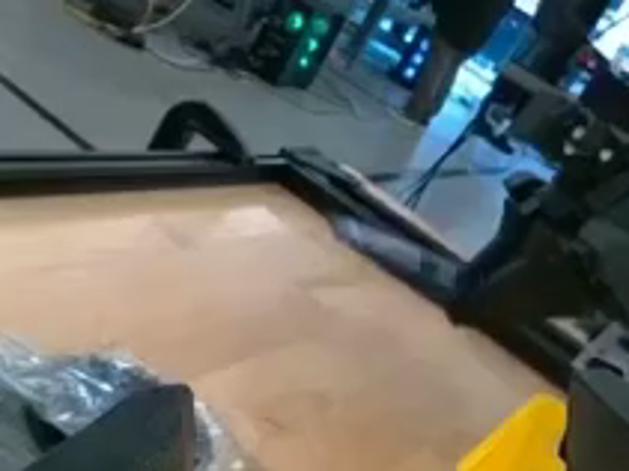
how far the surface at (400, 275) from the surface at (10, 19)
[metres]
3.51
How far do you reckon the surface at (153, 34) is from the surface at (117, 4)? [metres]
0.24
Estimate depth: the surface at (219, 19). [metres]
5.08
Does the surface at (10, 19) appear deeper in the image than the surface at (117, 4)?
No.
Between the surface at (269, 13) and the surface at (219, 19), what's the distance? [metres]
0.28
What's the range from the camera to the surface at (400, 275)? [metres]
0.77
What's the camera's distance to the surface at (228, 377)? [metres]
0.49
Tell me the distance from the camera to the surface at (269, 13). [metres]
5.16
